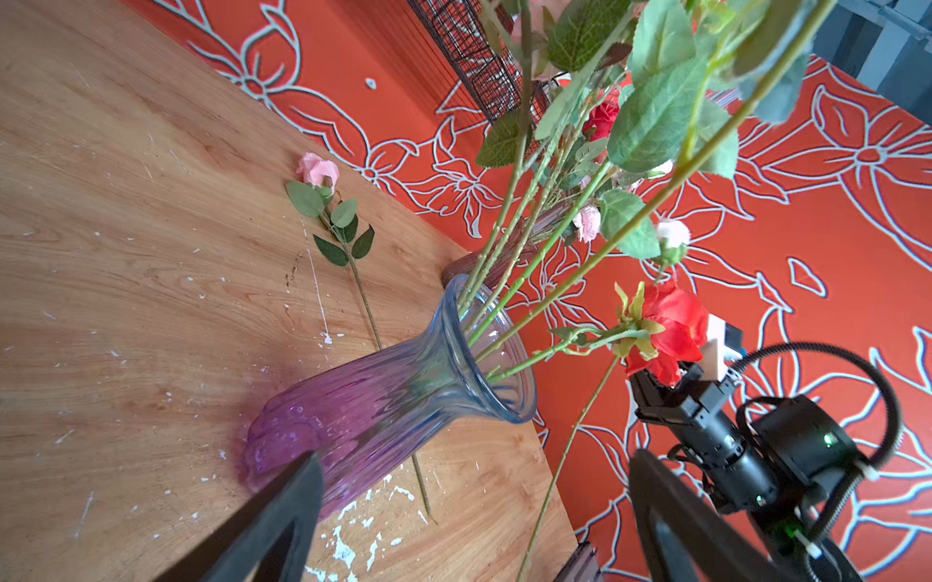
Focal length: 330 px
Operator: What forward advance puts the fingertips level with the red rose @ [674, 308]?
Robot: 17.5 centimetres forward.
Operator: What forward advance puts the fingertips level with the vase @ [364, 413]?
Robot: 10.3 centimetres forward.
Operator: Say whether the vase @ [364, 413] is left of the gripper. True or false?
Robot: true
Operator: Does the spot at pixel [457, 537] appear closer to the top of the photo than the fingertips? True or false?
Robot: False.
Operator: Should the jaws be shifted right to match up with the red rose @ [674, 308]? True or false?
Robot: true
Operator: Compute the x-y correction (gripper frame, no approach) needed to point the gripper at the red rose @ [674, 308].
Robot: 17.4 centimetres right; 5.7 centimetres down.
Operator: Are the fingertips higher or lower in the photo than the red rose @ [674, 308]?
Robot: Lower.
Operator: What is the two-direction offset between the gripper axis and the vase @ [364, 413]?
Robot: 7.4 centimetres left; 9.1 centimetres down.
